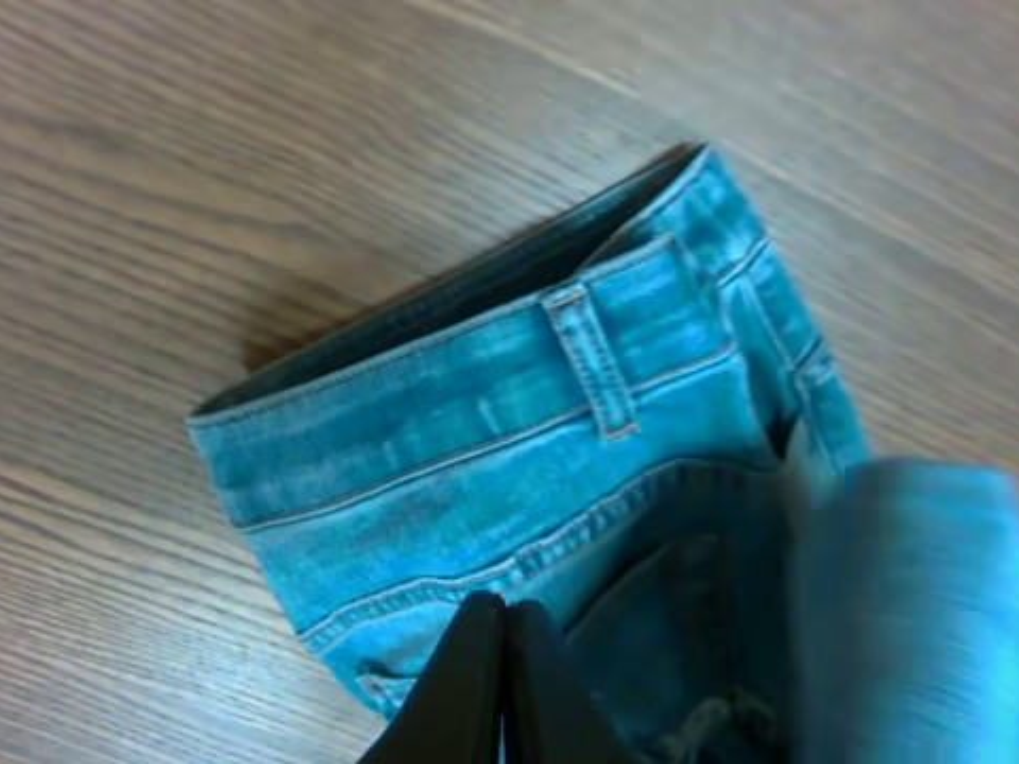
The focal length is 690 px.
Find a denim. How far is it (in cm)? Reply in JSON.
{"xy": [427, 491], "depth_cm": 21.9}
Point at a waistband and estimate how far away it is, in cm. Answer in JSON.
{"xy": [393, 412], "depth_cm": 21.7}
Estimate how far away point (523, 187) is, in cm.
24.5
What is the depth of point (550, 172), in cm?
24.5
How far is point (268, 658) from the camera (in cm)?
27.2
